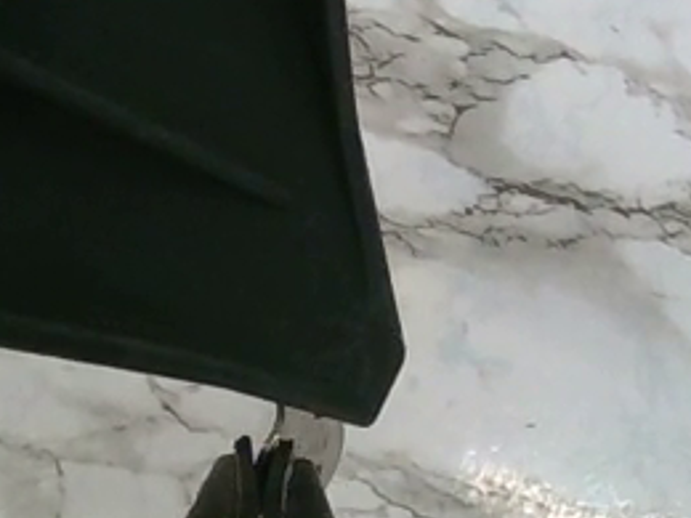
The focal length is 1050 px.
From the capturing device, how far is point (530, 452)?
319 mm

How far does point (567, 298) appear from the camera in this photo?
332 mm

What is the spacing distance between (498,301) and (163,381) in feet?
0.357

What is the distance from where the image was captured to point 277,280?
12.6 centimetres

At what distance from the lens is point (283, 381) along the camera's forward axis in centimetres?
13.1

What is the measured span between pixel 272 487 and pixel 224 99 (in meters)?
0.049

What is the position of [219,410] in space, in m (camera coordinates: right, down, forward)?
(-0.040, 0.048, 0.324)

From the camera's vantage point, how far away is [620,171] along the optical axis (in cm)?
34.4

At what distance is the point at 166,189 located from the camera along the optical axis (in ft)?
0.371

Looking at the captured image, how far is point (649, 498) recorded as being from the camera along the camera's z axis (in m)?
0.315

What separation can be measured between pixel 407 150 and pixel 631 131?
7.3 centimetres

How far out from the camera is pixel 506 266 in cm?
33.5

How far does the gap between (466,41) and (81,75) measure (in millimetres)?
268

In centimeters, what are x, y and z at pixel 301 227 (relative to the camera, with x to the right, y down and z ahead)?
(-0.5, -0.4, 12.7)

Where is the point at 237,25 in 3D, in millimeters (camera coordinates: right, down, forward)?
(-12, -25, 113)

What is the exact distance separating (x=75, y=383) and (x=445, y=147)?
14.1 cm

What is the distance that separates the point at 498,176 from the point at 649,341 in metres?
0.071

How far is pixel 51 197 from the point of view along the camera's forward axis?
4.13 inches
